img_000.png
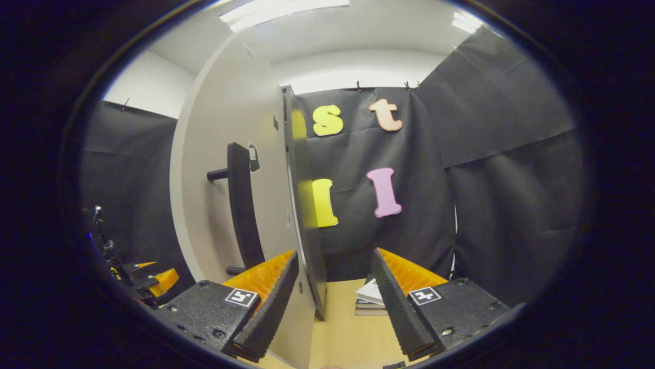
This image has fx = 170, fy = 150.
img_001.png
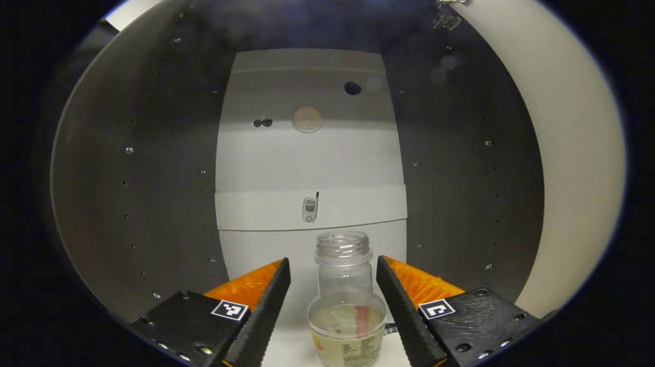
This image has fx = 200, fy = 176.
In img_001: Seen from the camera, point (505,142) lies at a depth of 13.6cm.
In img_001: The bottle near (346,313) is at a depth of 11.9cm.
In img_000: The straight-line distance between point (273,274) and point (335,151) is 90.6cm.
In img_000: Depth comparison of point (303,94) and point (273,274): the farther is point (303,94).
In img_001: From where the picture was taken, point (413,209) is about 35.2cm away.
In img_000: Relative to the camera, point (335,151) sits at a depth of 95.5cm.
